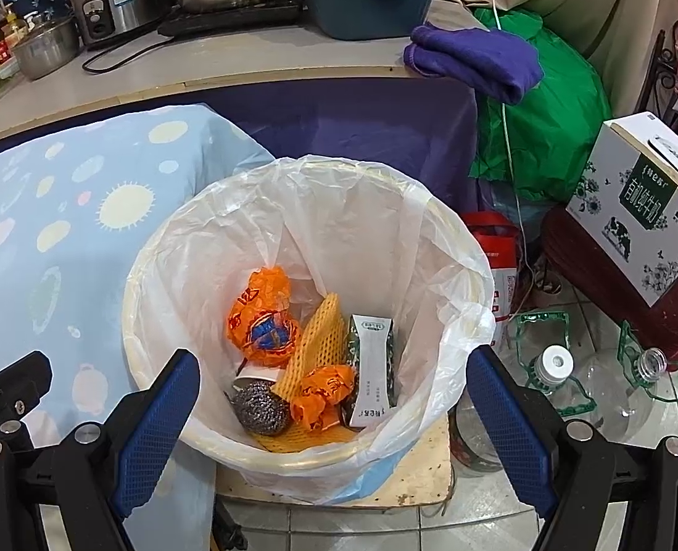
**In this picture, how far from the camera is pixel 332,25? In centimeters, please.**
49.1 cm or so.

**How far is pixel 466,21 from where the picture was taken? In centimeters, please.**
59.3 cm.

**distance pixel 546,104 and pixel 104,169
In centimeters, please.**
approx 68.5 cm

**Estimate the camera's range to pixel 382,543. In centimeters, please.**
About 72.6 cm from the camera.

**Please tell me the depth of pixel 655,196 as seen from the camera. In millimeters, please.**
454 mm or so.

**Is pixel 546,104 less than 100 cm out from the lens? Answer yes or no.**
Yes

